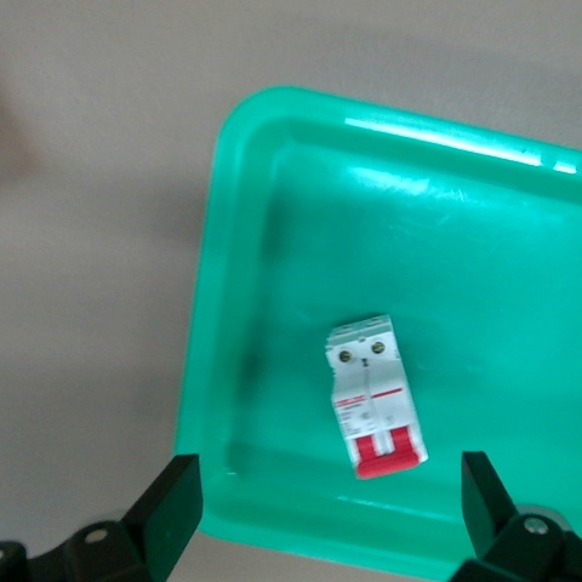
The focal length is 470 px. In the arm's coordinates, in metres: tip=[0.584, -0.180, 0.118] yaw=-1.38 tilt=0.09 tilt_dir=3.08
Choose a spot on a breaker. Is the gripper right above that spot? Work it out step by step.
Breaker: pixel (374, 398)
Going straight down, the gripper lands at: (341, 388)
Error right in the image ≈ 0.016 m
Error up in the image ≈ -0.004 m
Image right, in the arm's axes = (cos(yaw), sin(yaw)) = (cos(-1.38), sin(-1.38)) = (0.190, -0.982)
Image up, in the arm's axes = (-sin(yaw), cos(yaw)) = (0.982, 0.190)
Move = error right × image right + error up × image up = 0.016 × (0.190, -0.982) + (-0.004) × (0.982, 0.190) = (-0.001, -0.016) m
New position = tip + move = (0.584, -0.180) + (-0.001, -0.016) = (0.583, -0.196) m
Length of the move = √((-0.001)² + (-0.016)²) = 0.016 m
Lined up (within 0.02 m)? 0.016 < 0.02, so yes
